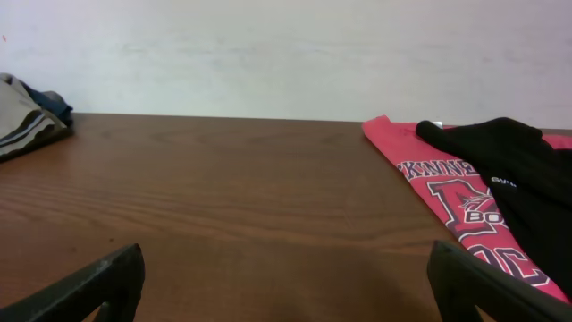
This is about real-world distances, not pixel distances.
1. how far between pixel (289, 74) and pixel (113, 150)
Reply in plain English.
Straight line: 13.9 in.
2. Between pixel (452, 292) and pixel (146, 109), how much farther out is the latter? Reply in plain English.
Pixel (146, 109) sits 22.4 in further back.
3. From this vantage point, how far off is pixel (250, 246)? Reply in plain English.
It's about 12.6 in away.
